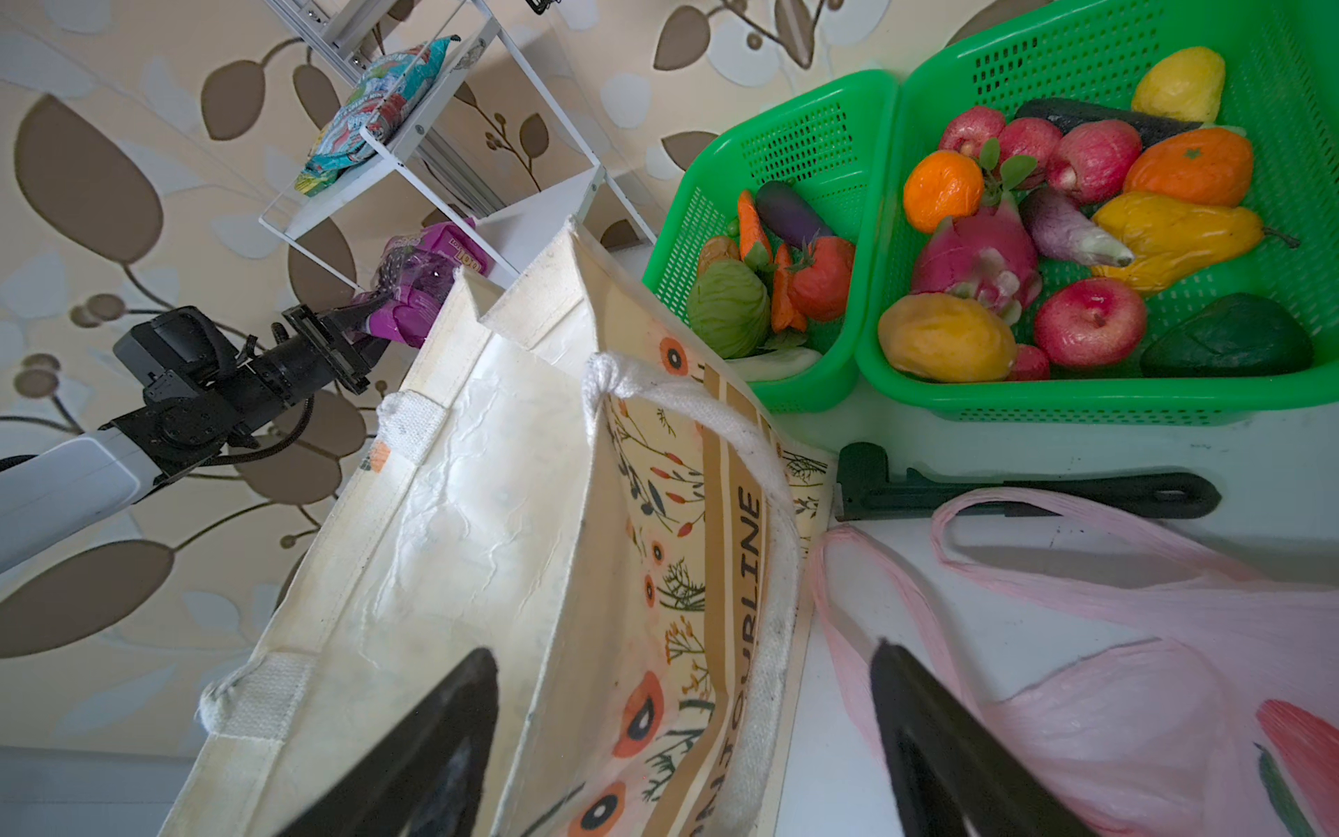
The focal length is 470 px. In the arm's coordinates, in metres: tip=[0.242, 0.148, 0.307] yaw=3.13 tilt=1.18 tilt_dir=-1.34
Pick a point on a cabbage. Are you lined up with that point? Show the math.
Cabbage: at (727, 312)
Where the gripper would land if it went straight down: (914, 745)
Offset right in the picture ~ -0.064 m
Offset up in the picture ~ 0.326 m
Picture right, in the arm's axes = (cos(yaw), sin(yaw)) = (cos(3.13), sin(3.13)) = (-1.000, 0.012)
Picture up, in the arm's axes = (-sin(yaw), cos(yaw)) = (-0.012, -1.000)
Move = offset right * picture right + offset up * picture up = -0.064 * (-1.000, 0.012) + 0.326 * (-0.012, -1.000) = (0.060, -0.327) m
Target = tip + move = (0.242, 0.148) + (0.060, -0.327) = (0.302, -0.179) m
Length of the move = sqrt(0.060**2 + (-0.327)**2) = 0.332 m
Lined up (within 0.02 m)? 0.332 >= 0.02, so no
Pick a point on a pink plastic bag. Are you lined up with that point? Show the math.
Pink plastic bag: at (1178, 736)
Where the gripper would land if it went straight down: (914, 745)
Offset right in the picture ~ 0.132 m
Offset up in the picture ~ -0.001 m
Picture right, in the arm's axes = (cos(yaw), sin(yaw)) = (cos(3.13), sin(3.13)) = (-1.000, 0.012)
Picture up, in the arm's axes = (-sin(yaw), cos(yaw)) = (-0.012, -1.000)
Move = offset right * picture right + offset up * picture up = 0.132 * (-1.000, 0.012) + (-0.001) * (-0.012, -1.000) = (-0.132, 0.003) m
Target = tip + move = (0.242, 0.148) + (-0.132, 0.003) = (0.110, 0.151) m
Length of the move = sqrt((-0.132)**2 + 0.003**2) = 0.132 m
Lined up (within 0.02 m)? 0.132 >= 0.02, so no
